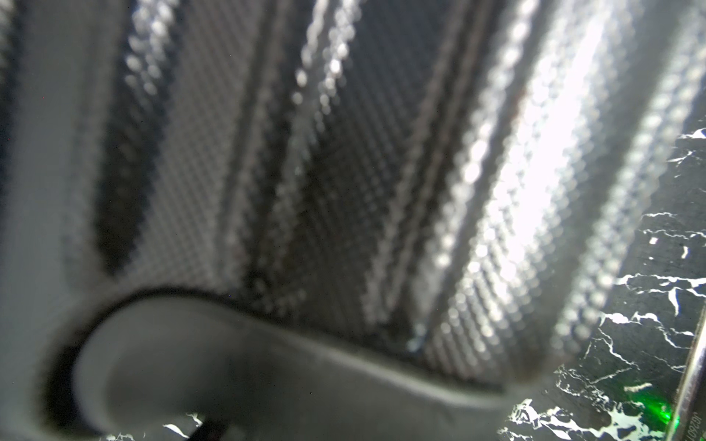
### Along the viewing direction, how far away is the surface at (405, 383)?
Around 0.049 m

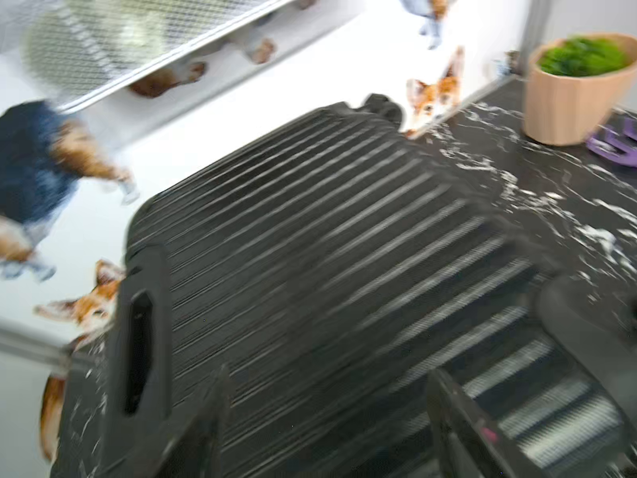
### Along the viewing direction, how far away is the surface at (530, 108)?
Around 0.435 m

